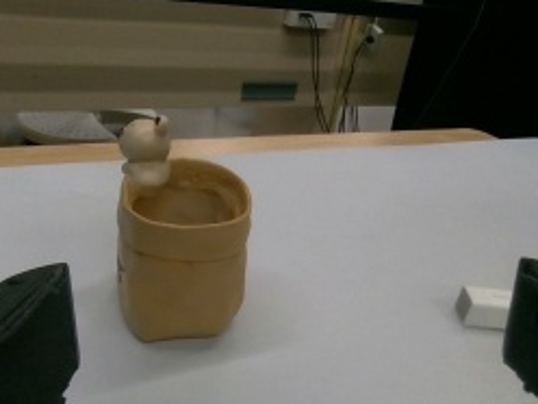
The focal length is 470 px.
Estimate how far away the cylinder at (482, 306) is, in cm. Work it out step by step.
Actual size ≈ 2.5 cm
Edges: (481, 326), (485, 287)
Size in pixels = √((485 - 481)² + (326 - 287)²) = 39 px
Depth = focal length · actual size / size in pixels = 470 · 2.5 / 39 = 30.1 cm
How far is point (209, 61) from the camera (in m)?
1.482
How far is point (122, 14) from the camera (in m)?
1.301
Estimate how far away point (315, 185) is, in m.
0.451
